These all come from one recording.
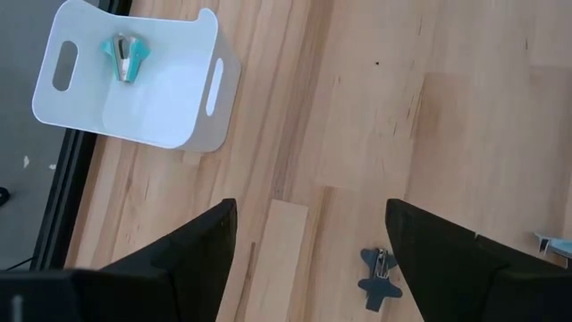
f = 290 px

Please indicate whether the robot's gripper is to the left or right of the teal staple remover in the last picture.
right
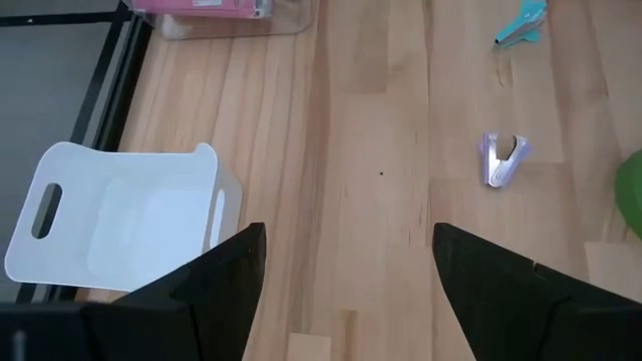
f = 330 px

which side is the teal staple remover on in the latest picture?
right
